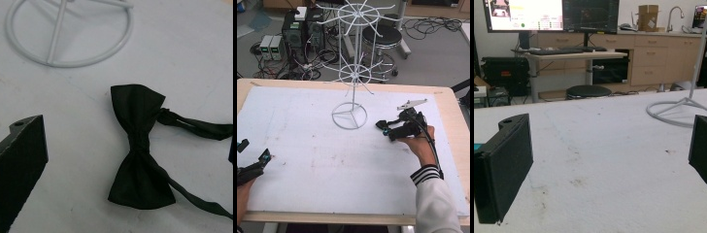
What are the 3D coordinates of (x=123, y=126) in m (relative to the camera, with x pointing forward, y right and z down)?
(0.174, 0.006, 0.008)

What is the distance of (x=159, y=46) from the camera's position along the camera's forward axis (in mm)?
219

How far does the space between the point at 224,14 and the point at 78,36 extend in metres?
0.173

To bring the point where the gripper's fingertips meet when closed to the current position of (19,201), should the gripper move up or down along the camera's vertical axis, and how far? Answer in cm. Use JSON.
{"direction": "down", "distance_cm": 2.3}

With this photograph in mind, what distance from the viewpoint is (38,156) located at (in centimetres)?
8.7

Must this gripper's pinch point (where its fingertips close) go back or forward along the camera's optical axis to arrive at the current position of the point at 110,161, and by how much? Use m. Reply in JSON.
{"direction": "forward", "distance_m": 0.052}

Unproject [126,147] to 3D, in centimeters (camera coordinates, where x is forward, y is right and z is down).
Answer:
(17.0, 0.8, 2.5)

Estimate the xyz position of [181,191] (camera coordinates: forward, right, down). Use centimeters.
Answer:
(15.1, 4.7, 5.4)

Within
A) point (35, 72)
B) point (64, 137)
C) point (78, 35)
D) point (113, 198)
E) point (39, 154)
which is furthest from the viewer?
point (78, 35)

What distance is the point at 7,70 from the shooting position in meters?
0.198

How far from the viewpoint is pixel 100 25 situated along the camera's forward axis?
229 millimetres

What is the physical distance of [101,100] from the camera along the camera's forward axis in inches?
7.40

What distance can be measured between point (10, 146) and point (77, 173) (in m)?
0.097

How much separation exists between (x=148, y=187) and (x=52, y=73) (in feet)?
0.434

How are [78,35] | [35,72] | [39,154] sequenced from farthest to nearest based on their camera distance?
[78,35], [35,72], [39,154]

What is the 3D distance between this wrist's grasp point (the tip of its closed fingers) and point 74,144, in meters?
0.073

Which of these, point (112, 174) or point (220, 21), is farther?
point (220, 21)

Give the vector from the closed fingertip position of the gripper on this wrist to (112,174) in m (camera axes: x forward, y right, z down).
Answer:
(0.048, -0.011, 0.037)

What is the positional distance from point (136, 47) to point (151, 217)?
0.158 m

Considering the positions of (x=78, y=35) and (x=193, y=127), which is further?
(x=78, y=35)

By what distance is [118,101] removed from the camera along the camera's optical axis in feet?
0.574

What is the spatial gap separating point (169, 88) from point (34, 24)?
158 mm

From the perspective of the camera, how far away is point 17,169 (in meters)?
0.072

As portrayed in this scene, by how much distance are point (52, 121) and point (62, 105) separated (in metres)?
0.017

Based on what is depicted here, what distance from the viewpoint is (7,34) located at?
218mm

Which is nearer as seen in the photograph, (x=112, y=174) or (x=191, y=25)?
(x=112, y=174)

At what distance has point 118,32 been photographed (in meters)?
0.225
